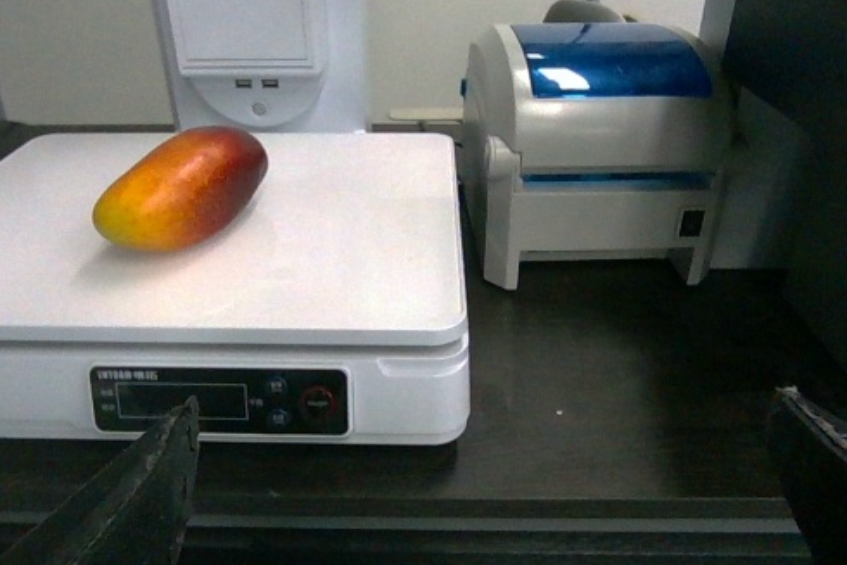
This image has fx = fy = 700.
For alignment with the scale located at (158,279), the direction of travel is left.
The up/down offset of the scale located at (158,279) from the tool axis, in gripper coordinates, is 0.127 m down.
